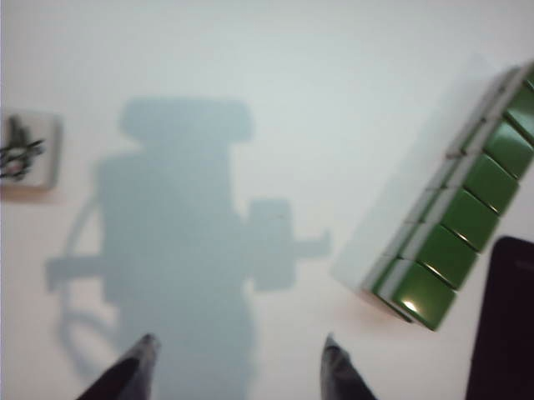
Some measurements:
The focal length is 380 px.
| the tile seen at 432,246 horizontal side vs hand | right |
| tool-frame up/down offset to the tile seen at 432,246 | 3 in down |
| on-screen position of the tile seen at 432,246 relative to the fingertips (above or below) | above |
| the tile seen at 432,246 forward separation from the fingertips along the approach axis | 6 in |
